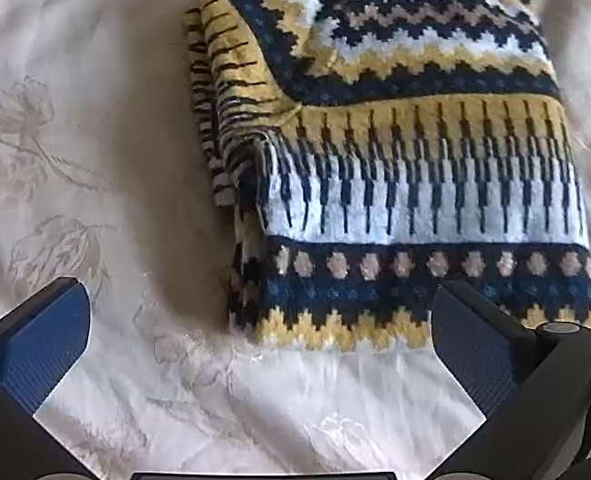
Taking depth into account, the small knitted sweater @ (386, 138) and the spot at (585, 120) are 14 cm apart.
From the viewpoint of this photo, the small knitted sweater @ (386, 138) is 33 cm away.
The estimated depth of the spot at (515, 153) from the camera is 33 cm.
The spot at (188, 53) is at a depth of 37 cm.
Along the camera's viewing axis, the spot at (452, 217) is 32 cm out.
